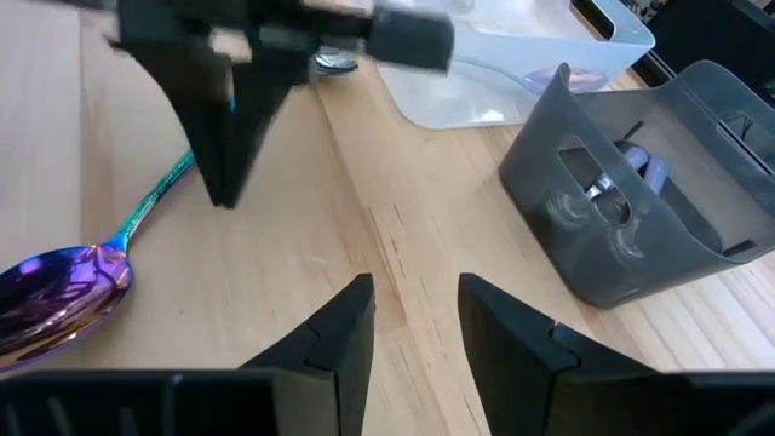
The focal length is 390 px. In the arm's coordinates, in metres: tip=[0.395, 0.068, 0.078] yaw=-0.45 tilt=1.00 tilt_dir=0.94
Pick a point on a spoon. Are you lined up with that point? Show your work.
Spoon: pixel (55, 291)
Where the gripper would land if it went straight down: (355, 370)
Gap right in the picture ~ -0.123 m
Gap up in the picture ~ 0.016 m
Picture right, in the arm's axes = (cos(yaw), sin(yaw)) = (cos(-0.45), sin(-0.45)) = (0.900, -0.435)
Picture up, in the arm's axes = (-sin(yaw), cos(yaw)) = (0.435, 0.900)
Move = gap right * picture right + gap up * picture up = -0.123 * (0.900, -0.435) + 0.016 * (0.435, 0.900) = (-0.104, 0.068) m
New position = tip + move = (0.395, 0.068) + (-0.104, 0.068) = (0.291, 0.136) m
Distance to move = sqrt((-0.104)**2 + 0.068**2) = 0.124 m
Lined up (within 0.02 m)? 0.124 >= 0.02, so no
